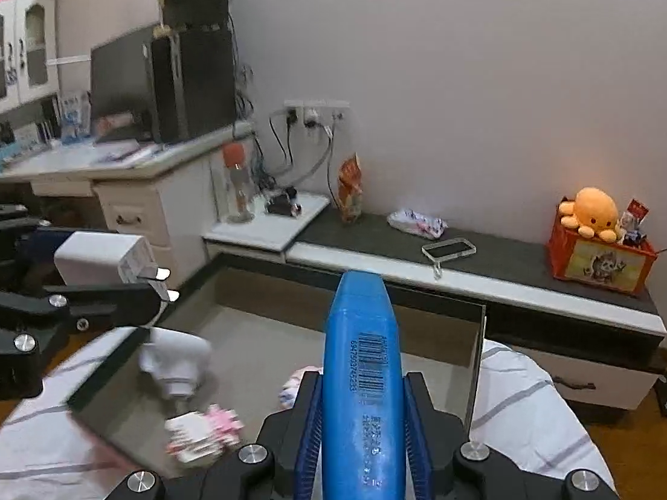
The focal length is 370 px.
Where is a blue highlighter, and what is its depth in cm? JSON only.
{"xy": [362, 439], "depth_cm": 9.5}
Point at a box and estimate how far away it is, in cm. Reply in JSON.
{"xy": [620, 267], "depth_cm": 92.7}
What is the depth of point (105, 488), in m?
0.209
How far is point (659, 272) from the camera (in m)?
1.073
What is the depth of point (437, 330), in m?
0.336
